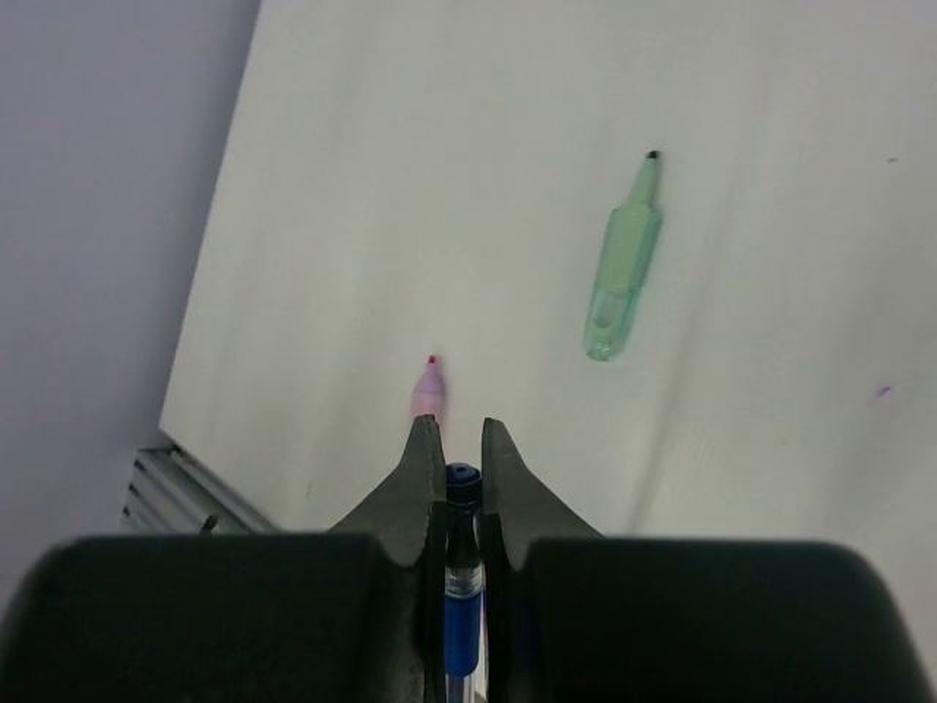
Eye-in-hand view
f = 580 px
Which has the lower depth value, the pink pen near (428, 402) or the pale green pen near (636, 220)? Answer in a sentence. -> Of the pale green pen near (636, 220) and the pink pen near (428, 402), the one nearer the lens is the pale green pen.
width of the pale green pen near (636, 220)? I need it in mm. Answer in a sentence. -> In reality, the pale green pen near (636, 220) is 26 mm wide.
